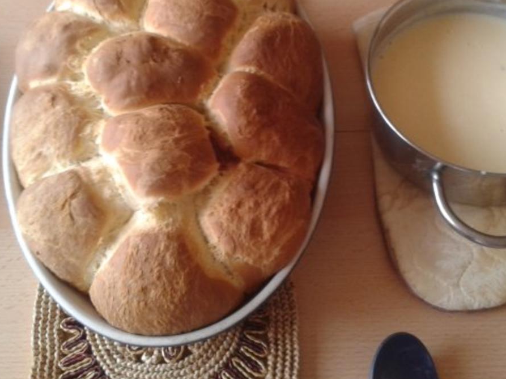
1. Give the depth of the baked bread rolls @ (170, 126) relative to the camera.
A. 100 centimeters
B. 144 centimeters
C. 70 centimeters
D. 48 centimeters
C. 70 centimeters
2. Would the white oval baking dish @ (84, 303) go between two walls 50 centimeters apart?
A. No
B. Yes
B. Yes
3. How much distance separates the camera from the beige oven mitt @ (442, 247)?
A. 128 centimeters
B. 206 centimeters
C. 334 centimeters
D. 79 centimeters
D. 79 centimeters
